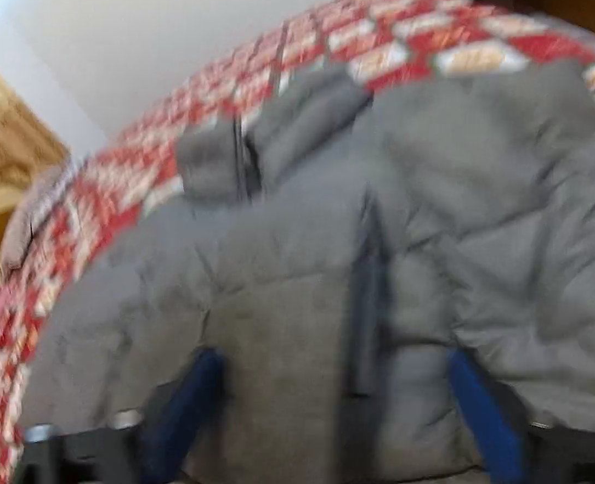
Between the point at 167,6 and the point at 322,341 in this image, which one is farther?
the point at 167,6

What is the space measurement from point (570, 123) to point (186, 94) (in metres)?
0.94

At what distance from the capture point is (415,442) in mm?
90

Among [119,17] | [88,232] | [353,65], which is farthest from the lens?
[119,17]

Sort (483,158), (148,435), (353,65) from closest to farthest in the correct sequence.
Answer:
(148,435), (483,158), (353,65)

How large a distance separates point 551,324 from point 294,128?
0.687 feet

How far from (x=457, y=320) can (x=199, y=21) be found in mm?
2084

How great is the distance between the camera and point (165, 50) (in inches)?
67.04

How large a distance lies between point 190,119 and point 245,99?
0.17m

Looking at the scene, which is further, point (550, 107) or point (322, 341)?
point (550, 107)

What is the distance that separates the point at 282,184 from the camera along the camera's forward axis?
0.23 metres

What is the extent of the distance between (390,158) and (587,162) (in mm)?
106

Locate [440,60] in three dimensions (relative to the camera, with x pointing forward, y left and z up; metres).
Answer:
(0.274, -0.135, 0.181)

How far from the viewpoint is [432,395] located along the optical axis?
0.323 feet

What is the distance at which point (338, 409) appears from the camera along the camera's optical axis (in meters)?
0.09

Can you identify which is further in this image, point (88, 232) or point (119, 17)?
point (119, 17)

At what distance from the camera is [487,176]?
0.14m

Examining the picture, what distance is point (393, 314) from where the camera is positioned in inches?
4.89

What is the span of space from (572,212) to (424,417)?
10.0 centimetres

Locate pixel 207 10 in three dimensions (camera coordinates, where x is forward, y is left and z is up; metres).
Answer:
(1.553, 0.551, 1.325)

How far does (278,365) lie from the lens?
0.11 m

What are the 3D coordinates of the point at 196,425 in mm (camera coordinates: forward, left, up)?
(87, 32, -54)

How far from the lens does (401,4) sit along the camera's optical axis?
1.607 ft
